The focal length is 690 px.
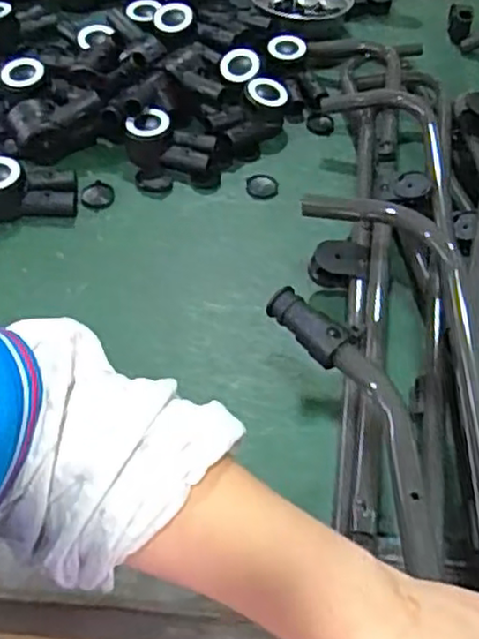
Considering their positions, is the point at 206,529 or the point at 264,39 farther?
the point at 264,39

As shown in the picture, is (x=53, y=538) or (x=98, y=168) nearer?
(x=53, y=538)

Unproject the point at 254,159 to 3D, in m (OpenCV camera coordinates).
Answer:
(0.018, -0.192, 0.804)

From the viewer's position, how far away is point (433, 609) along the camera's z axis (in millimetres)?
337

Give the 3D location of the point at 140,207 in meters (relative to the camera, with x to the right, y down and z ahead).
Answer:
(-0.108, -0.125, 0.757)

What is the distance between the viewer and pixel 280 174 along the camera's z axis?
0.80 m

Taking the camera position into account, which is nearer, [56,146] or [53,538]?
[53,538]

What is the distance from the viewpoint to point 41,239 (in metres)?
0.72

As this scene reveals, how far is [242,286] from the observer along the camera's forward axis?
0.69m

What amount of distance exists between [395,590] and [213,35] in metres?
0.73

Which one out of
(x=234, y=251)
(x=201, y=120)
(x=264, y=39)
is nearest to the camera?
(x=234, y=251)

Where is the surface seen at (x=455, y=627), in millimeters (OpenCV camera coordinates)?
(100, 140, 331)

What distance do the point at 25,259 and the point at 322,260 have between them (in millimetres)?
301

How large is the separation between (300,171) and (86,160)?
0.809 ft

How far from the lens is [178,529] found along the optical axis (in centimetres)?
33.5

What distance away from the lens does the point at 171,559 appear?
0.34 metres

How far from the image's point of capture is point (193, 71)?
2.667 ft

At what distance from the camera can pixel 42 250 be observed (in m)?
0.72

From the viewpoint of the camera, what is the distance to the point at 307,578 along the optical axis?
0.33 metres

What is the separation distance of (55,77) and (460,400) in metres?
0.60

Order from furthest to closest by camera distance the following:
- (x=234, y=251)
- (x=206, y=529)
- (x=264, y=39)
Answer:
1. (x=264, y=39)
2. (x=234, y=251)
3. (x=206, y=529)

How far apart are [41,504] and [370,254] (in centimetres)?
41.6

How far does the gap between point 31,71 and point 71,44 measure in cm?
13.4
